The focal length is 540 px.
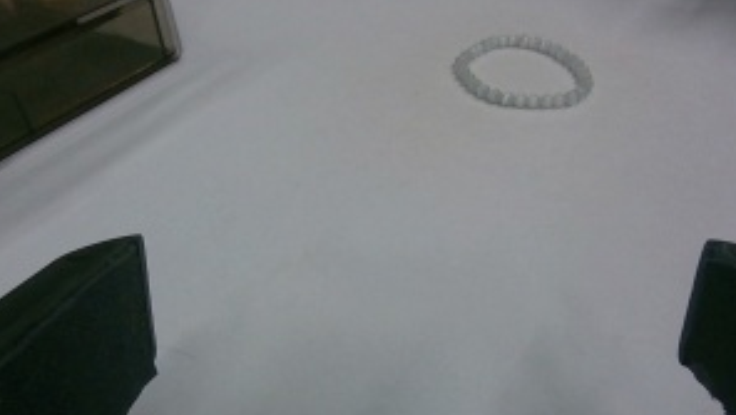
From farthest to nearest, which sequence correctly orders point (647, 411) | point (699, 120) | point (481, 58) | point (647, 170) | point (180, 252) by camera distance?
point (481, 58)
point (699, 120)
point (647, 170)
point (180, 252)
point (647, 411)

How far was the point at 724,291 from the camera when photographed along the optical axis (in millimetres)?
77

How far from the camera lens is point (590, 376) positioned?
14.8cm

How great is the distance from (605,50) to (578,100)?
54 mm

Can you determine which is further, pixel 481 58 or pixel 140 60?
pixel 481 58

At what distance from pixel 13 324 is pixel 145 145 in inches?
6.63

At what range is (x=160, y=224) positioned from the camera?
18.7 centimetres

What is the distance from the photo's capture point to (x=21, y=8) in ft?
0.653

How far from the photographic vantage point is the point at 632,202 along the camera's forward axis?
0.200 metres

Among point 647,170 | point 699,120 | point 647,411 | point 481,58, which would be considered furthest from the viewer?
point 481,58

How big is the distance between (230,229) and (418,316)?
0.236 feet

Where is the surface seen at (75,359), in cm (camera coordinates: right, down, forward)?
(-3.8, 2.0, 6.8)

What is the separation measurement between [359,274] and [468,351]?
42mm

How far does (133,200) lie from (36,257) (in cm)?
3.7

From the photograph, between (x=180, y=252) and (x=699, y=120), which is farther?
(x=699, y=120)

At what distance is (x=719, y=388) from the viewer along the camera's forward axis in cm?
7.8

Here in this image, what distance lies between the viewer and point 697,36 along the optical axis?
0.982ft

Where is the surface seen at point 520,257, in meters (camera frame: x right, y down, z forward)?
(0.051, 0.017, 0.179)

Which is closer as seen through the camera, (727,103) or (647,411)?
(647,411)

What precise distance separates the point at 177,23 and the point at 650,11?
0.270 metres

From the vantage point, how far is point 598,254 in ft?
0.593

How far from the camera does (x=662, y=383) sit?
5.76 inches

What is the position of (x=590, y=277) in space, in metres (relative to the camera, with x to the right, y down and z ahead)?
(0.072, 0.023, 0.173)
